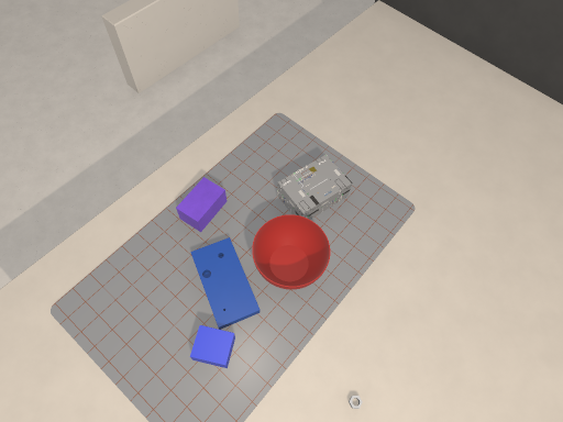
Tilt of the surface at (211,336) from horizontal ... 0 degrees
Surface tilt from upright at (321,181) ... 90 degrees
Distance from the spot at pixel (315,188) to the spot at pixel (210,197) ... 21.0 centimeters
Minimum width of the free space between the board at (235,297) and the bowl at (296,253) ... 3.3 centimeters
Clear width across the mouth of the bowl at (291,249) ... 13.7 centimeters
